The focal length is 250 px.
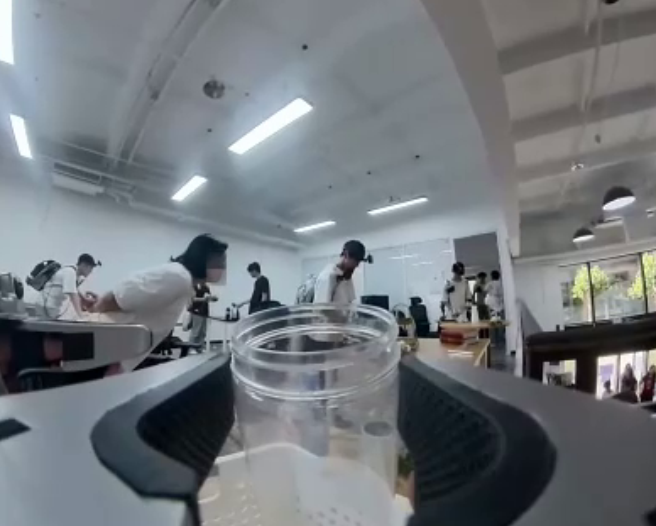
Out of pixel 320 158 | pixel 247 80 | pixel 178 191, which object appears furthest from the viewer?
pixel 320 158

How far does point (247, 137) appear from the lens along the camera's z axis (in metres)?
2.42

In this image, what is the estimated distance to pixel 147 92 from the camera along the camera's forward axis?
7.264 ft

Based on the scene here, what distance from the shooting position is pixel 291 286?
22.490 ft

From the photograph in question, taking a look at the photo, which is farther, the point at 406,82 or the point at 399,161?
the point at 399,161

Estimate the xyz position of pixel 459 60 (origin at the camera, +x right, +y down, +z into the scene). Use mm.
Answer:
(605, -887, 878)

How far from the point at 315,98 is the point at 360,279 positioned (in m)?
4.22

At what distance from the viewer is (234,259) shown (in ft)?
19.19

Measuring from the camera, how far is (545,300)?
5035 mm

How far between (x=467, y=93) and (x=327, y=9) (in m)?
1.71

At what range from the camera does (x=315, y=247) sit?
7.08m

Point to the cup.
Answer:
(317, 364)

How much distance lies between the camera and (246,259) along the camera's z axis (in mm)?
6054

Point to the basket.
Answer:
[218, 523]

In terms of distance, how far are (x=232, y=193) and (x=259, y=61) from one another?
3786 millimetres

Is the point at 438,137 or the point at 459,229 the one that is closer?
the point at 438,137

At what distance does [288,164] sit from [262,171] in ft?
1.94

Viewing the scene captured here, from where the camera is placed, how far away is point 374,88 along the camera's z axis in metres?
2.74

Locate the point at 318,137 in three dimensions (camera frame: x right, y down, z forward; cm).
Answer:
(-13.3, -197.8, 376.5)
